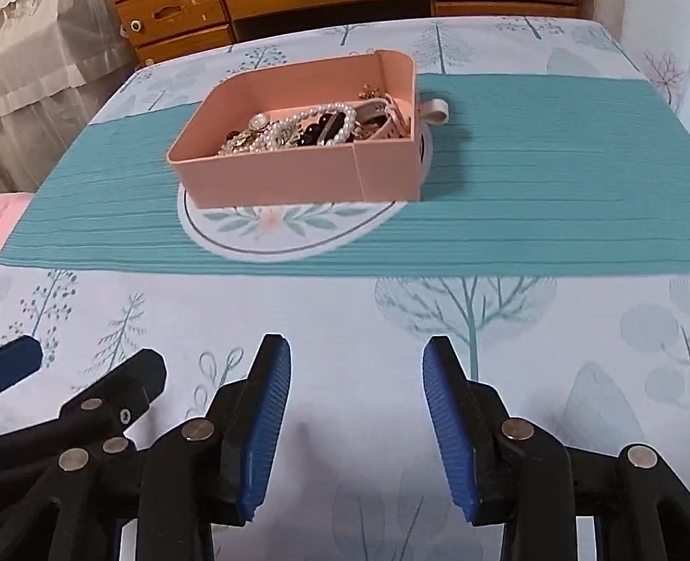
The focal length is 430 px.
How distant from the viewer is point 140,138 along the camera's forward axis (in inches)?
15.77

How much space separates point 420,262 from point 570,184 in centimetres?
11.9

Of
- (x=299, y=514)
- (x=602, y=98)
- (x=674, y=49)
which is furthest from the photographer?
(x=674, y=49)

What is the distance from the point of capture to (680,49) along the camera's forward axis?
0.386 m

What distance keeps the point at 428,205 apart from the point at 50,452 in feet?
0.781

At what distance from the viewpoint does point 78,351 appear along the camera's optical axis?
24.6 cm

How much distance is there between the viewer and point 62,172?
0.403 meters

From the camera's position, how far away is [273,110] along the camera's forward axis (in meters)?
0.367

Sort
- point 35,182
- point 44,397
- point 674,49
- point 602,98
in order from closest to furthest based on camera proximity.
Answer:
point 44,397 → point 602,98 → point 674,49 → point 35,182

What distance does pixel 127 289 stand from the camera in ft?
0.886

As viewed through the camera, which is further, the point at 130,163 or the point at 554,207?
the point at 130,163

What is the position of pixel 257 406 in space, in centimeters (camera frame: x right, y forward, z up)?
(-1.9, 8.8, -2.7)

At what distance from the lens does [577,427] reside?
16.6cm

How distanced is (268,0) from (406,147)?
0.869m

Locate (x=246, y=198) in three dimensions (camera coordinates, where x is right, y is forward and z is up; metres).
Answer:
(-0.069, 0.289, 0.057)

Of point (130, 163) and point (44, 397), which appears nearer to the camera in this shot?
point (44, 397)

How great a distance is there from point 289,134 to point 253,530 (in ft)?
0.855

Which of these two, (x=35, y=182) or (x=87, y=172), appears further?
(x=35, y=182)

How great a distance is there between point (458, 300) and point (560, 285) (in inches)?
2.28

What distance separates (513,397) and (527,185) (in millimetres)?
144

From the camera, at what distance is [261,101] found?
0.361 meters

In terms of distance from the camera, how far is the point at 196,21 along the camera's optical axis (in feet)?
2.970

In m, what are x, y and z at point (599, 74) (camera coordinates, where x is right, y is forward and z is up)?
(0.246, 0.322, 0.193)
